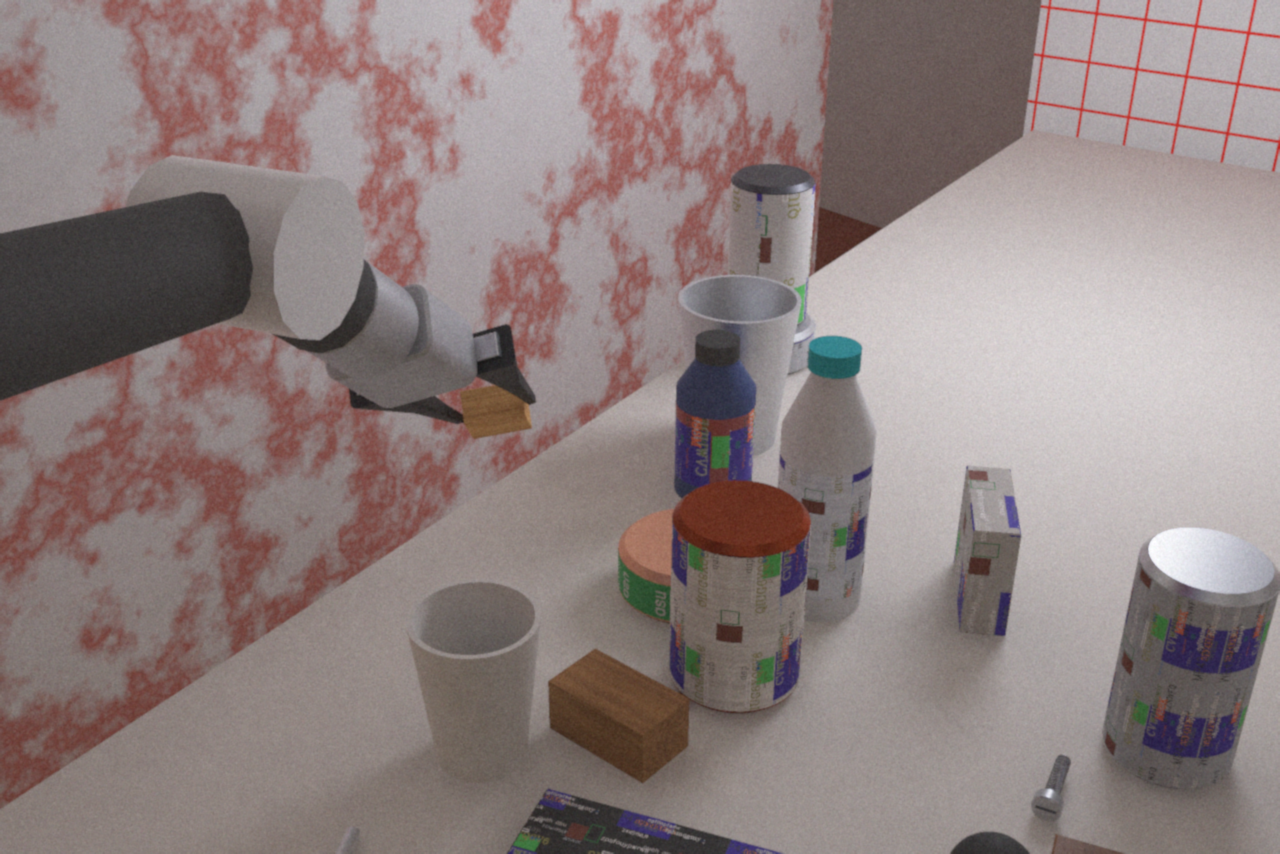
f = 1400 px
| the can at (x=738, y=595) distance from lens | 73 centimeters. |
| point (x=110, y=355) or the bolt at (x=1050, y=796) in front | Point (x=110, y=355). |
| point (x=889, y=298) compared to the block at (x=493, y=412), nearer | The block at (x=493, y=412). |
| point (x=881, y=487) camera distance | 99 centimeters. |
